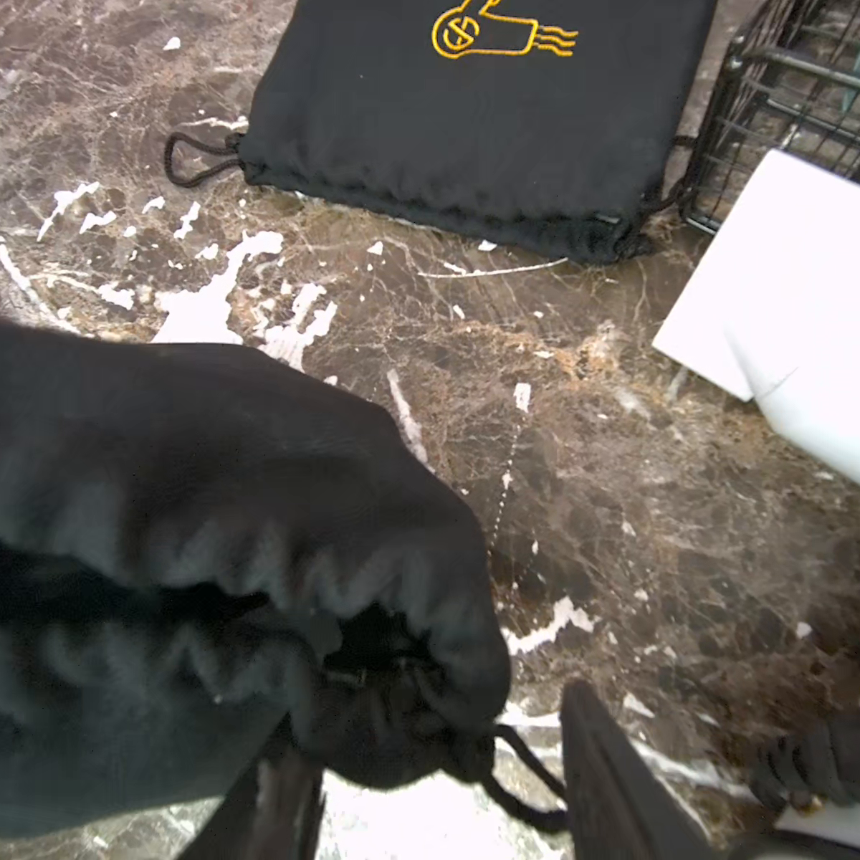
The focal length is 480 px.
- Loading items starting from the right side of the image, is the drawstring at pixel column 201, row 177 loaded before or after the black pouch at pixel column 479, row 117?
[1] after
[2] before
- 1
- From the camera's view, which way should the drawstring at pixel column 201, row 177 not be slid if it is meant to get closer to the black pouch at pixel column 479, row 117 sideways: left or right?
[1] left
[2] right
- 1
